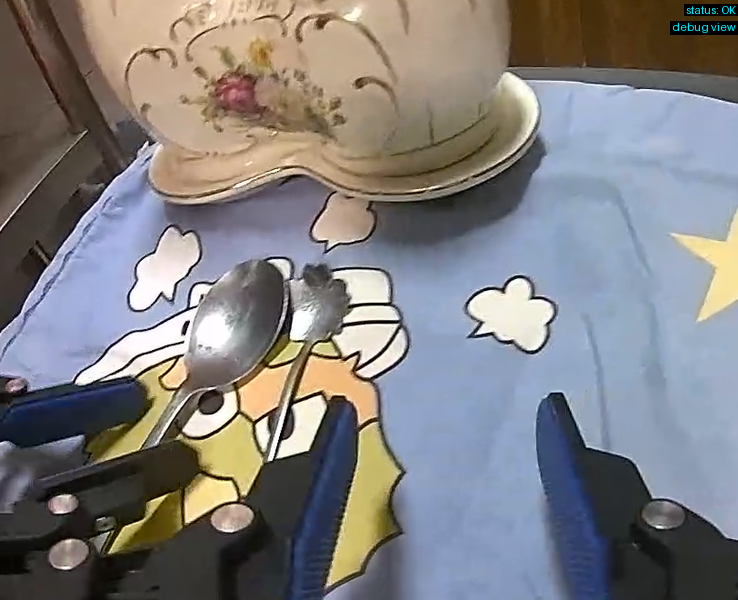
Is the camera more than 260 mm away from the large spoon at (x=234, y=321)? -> no
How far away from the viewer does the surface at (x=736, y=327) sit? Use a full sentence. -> The depth of the surface at (x=736, y=327) is 146 mm.
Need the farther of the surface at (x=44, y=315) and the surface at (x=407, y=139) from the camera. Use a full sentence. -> Of the surface at (x=44, y=315) and the surface at (x=407, y=139), the more remote from the camera is the surface at (x=44, y=315).
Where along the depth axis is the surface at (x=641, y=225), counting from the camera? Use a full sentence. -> From where the picture was taken, the surface at (x=641, y=225) is about 181 mm away.
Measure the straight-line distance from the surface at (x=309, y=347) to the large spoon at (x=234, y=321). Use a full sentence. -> The Euclidean distance from the surface at (x=309, y=347) to the large spoon at (x=234, y=321) measures 30 mm.
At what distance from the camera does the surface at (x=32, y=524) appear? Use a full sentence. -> The depth of the surface at (x=32, y=524) is 111 mm.
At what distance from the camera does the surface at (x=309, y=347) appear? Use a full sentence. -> From the viewpoint of this photo, the surface at (x=309, y=347) is 190 mm away.
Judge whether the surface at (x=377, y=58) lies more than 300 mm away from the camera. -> no
